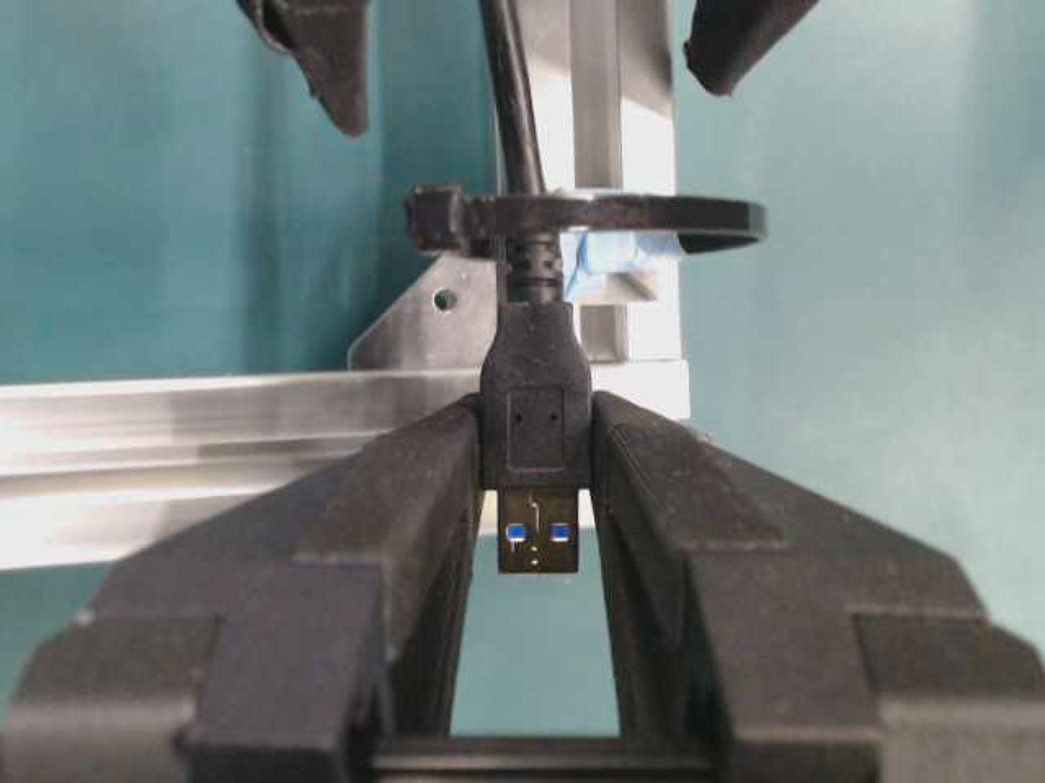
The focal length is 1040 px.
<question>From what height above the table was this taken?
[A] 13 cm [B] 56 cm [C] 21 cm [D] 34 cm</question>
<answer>[C]</answer>
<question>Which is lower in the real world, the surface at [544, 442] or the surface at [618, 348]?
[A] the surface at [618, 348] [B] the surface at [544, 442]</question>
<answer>[A]</answer>
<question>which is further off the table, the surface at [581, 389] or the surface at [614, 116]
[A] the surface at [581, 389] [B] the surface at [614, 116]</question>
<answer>[A]</answer>
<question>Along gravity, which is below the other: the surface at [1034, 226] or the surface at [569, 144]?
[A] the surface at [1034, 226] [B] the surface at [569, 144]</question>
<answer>[A]</answer>
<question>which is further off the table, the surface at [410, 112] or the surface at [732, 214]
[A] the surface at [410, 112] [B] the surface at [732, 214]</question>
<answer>[B]</answer>
